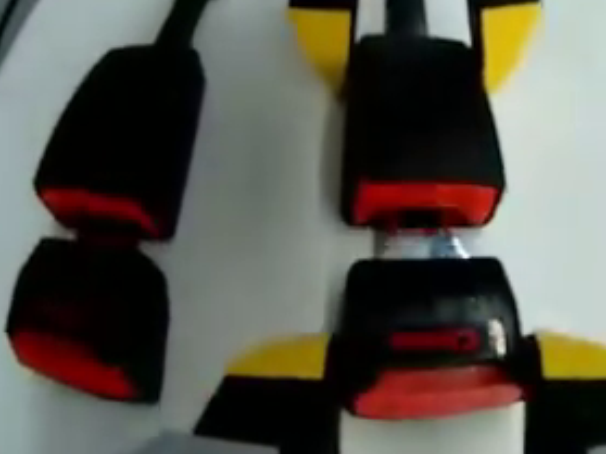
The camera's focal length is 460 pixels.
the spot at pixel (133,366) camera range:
124 millimeters
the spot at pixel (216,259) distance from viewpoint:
159 millimeters
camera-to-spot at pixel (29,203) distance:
174 millimeters
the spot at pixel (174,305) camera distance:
154 millimeters
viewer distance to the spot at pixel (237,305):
153 millimeters
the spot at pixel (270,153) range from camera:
173 millimeters
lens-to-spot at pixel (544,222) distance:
153 millimeters
